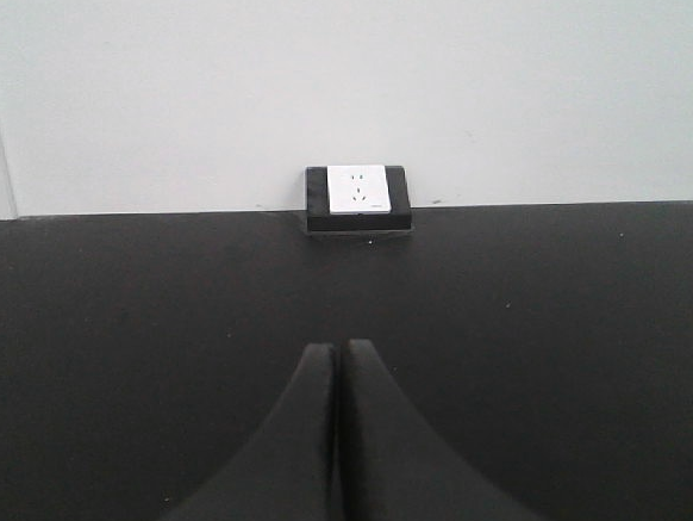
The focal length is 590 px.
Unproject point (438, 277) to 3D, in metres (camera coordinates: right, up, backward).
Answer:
(0.108, -0.019, -0.691)

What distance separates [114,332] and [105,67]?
0.395 metres

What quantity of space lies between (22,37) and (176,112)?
21.1cm

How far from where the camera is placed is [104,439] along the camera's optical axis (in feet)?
1.455

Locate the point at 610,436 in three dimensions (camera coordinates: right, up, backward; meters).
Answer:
(0.198, -0.132, -0.454)

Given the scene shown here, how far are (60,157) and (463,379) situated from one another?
0.643 m

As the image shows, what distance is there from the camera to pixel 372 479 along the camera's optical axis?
7.5cm

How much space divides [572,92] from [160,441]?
72.1cm

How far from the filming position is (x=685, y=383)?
515 mm

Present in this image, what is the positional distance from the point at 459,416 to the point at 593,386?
0.127m

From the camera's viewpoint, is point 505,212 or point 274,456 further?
point 505,212

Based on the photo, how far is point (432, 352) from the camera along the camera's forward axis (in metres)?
0.552

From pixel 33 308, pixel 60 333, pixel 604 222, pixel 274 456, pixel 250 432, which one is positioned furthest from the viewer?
pixel 604 222

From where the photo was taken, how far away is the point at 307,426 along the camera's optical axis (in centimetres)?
8.5

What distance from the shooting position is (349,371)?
4.13 inches

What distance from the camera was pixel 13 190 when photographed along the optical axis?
2.752ft

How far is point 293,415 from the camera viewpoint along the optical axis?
0.289 ft

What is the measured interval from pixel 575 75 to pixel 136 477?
756mm

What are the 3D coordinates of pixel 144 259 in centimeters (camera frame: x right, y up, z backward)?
(-25.0, 0.2, -72.7)

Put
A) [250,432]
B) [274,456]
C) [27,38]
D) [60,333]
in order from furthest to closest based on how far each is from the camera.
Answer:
[27,38] > [60,333] > [250,432] > [274,456]

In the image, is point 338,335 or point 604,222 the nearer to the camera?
point 338,335

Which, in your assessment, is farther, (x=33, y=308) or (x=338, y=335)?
(x=33, y=308)

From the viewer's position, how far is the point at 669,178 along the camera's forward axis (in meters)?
0.922
